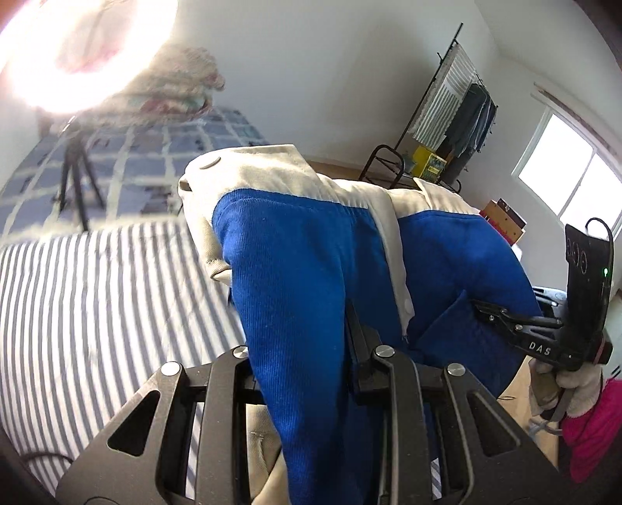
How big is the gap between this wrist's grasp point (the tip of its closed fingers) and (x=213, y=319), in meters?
0.228

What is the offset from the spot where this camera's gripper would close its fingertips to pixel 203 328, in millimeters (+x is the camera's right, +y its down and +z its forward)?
(-144, 76, 155)

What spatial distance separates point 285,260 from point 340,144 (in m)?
1.870

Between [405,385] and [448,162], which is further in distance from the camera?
[448,162]

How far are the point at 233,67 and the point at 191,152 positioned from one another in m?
0.771

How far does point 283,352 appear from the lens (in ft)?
0.226

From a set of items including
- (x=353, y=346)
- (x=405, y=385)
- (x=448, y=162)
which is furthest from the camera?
(x=448, y=162)

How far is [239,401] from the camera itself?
0.057m

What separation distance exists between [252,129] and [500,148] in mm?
2889

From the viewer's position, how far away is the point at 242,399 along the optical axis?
0.201 ft

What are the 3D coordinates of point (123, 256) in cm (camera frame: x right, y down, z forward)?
(-28.7, 1.6, 28.1)

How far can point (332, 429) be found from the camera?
0.064 metres

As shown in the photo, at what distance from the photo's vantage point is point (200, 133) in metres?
0.738

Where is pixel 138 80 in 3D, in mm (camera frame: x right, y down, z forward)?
(-588, -565, 494)

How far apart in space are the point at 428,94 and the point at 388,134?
1.850 feet

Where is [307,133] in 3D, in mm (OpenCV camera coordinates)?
(-28, -790, 1545)

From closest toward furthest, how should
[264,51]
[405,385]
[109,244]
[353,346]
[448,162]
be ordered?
[405,385]
[353,346]
[109,244]
[264,51]
[448,162]

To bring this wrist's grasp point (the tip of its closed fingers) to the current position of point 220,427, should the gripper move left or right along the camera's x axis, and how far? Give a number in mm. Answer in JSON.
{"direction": "left", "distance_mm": 22}

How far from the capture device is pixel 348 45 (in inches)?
44.09

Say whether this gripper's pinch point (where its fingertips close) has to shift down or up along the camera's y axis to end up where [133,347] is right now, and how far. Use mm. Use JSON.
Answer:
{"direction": "down", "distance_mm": 88}

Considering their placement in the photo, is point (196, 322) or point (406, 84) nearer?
point (196, 322)

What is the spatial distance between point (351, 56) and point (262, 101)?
677mm

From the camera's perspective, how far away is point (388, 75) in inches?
55.13

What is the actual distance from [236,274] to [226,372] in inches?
1.33

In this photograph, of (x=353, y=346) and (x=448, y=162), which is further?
(x=448, y=162)

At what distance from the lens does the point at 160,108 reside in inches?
24.94

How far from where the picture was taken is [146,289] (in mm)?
270
